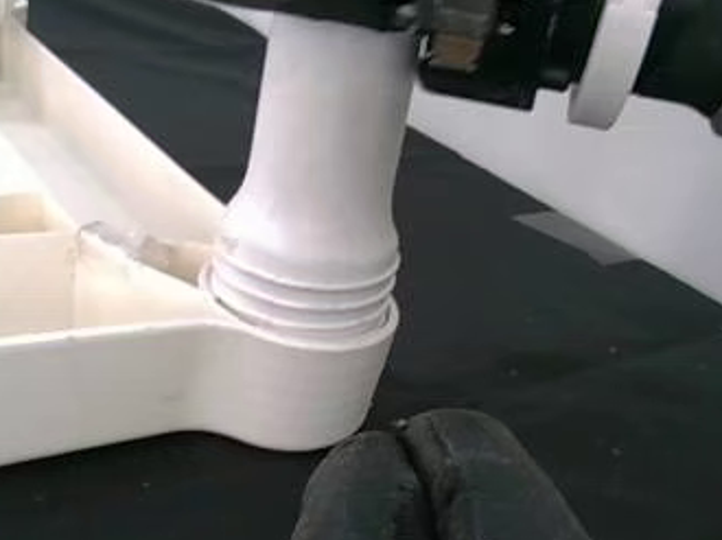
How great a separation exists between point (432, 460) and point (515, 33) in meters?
0.14

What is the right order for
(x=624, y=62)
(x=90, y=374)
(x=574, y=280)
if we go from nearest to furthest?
(x=624, y=62)
(x=90, y=374)
(x=574, y=280)

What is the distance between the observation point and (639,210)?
46.7 centimetres

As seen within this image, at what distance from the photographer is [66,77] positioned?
0.43 metres

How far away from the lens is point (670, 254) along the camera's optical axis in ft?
1.49

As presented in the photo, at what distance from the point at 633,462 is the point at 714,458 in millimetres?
36

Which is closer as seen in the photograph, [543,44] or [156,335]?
[543,44]

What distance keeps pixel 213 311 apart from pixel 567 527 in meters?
0.18

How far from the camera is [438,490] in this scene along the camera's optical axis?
77 mm

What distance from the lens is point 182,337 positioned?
240 mm

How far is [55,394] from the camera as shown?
9.08 inches

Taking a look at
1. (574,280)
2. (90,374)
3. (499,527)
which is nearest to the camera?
(499,527)

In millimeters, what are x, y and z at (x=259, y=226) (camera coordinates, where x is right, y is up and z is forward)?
(-27, 11, 237)

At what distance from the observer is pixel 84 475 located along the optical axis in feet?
0.77

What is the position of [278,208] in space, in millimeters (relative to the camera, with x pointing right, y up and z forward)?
(-21, 15, 233)

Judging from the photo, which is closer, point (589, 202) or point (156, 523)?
point (156, 523)

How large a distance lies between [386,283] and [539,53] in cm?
7.6

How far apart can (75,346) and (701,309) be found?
298 mm

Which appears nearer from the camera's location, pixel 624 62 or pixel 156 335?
pixel 624 62

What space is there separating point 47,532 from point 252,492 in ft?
0.18

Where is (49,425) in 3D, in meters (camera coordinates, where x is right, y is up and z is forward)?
(-0.082, -0.041, 0.232)

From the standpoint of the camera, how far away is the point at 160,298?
24.6 cm

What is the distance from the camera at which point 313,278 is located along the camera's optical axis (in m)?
0.24
